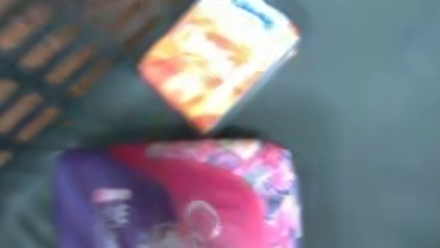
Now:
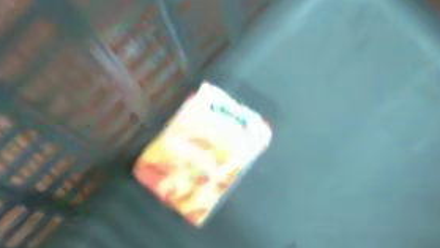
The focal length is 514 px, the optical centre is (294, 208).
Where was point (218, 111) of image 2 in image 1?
[240, 7]
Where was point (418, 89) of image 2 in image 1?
out of view
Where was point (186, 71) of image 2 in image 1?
out of view
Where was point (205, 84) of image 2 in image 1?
out of view
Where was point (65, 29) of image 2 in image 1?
out of view
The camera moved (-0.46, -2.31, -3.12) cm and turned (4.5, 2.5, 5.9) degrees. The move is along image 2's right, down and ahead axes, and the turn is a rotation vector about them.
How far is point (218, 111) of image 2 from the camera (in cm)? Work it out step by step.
In image 1: (240, 7)
Lens distortion: small
Without the rotation = (240, 7) rotated by (-4.5, -2.5, -5.9) degrees = (201, 59)
Disparity in y = 59 - 111 = -52 px
Pixels from centre = 59 - 208 = -149 px
Depth = (focal length * move down - pixels from centre * move ahead) / disparity = (514 * (-2.31) - (-149) * (-3.12)) / (-52) = (-1187.34 - 464.88) / (-52) = -1652.22 / (-52) = 31.8 cm
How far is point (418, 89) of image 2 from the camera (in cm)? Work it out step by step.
In image 1: out of view, so can't triangulate
Estimated depth: about 34.9 cm
